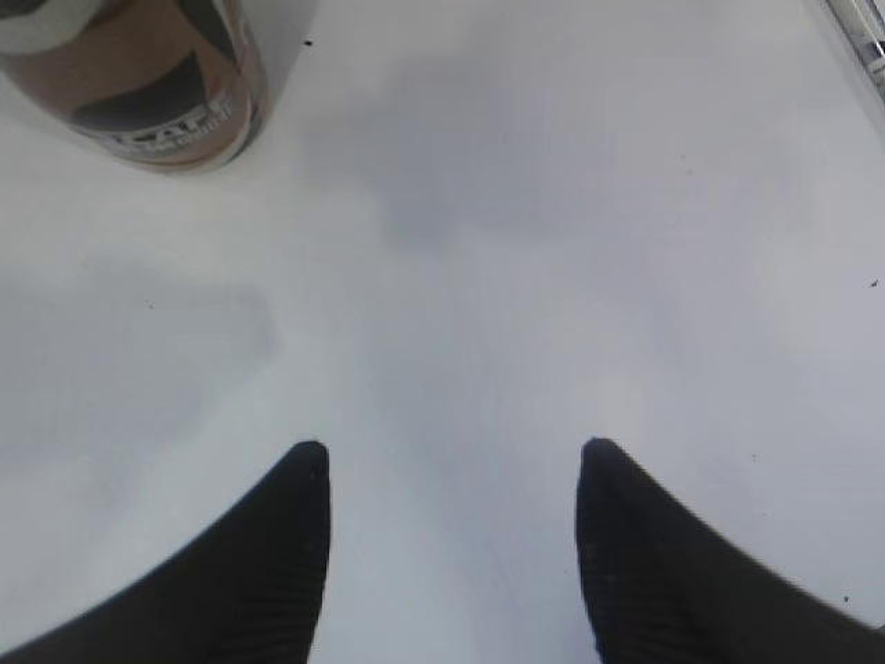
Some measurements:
Query: What's the left-right and up-down distance between where the gripper is pointing and the coffee at (145,83)? Tell me briefly.
Result: Slide 6.6 cm to the left and 6.5 cm up.
Query: Project the fingertip-to-coffee at (145,83) vector onto the approach axis: how long is it? Tell me briefly.
Result: Looks like 5.4 cm.
